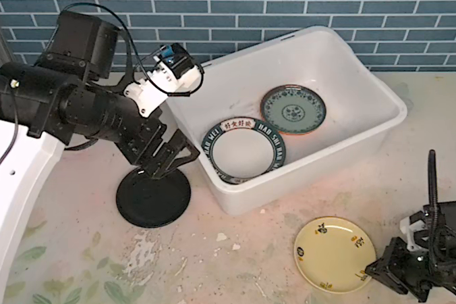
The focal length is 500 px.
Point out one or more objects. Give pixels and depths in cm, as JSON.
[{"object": "green rim plate", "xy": [241, 150], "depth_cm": 106.8}]
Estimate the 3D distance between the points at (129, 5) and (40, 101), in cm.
70.7
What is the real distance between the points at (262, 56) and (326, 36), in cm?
16.7
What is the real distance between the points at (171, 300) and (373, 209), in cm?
43.7
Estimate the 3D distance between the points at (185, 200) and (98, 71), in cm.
49.6
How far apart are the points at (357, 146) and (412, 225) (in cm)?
16.7
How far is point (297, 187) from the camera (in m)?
1.029
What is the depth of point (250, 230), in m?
0.971
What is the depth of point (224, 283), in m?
0.901
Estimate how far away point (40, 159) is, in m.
0.450
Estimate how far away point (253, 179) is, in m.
0.868
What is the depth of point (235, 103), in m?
1.158
